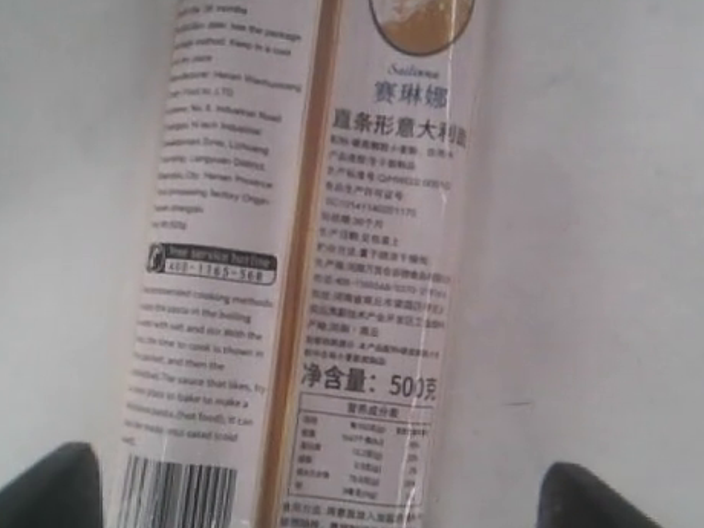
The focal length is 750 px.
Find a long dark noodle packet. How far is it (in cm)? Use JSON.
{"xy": [299, 280], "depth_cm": 19.8}
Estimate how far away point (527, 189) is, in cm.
23.1
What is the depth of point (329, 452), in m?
0.194
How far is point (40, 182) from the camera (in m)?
0.234
